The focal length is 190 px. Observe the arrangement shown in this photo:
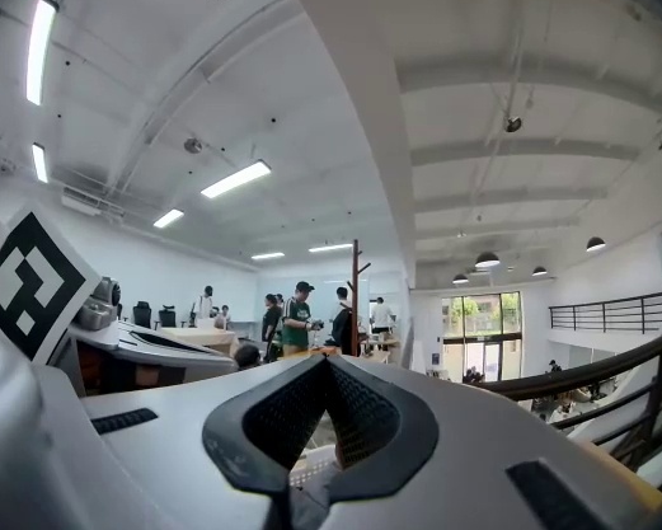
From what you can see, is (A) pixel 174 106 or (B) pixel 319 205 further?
(B) pixel 319 205

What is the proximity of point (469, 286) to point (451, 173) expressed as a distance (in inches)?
151.11

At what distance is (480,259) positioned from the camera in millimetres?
3094

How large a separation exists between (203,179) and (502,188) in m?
5.781

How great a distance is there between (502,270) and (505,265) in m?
0.168

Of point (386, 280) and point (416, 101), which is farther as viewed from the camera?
point (386, 280)

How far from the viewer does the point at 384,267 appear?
5.034m

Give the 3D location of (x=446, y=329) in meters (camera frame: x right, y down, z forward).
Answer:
(3.540, 2.007, 5.261)

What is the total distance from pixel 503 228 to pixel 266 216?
5.903m

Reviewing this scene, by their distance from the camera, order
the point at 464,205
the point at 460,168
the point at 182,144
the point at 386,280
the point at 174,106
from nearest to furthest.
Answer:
the point at 174,106 < the point at 182,144 < the point at 460,168 < the point at 464,205 < the point at 386,280

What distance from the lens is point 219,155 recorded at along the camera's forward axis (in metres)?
2.356

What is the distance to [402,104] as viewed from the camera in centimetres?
65.9

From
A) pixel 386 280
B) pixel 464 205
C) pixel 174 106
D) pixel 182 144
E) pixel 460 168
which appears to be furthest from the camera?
pixel 386 280

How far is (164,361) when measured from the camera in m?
0.091

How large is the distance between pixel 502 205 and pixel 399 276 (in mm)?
3082

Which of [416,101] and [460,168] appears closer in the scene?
[416,101]

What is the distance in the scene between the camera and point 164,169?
2.501 m

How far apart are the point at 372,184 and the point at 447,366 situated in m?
5.670

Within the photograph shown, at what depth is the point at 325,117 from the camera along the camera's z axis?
6.462 ft

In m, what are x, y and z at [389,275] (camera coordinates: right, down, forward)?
(1.627, 0.289, 5.224)

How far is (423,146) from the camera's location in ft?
7.926

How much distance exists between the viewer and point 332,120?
201.2 centimetres

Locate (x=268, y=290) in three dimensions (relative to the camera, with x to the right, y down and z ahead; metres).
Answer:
(-1.852, 0.767, 5.549)
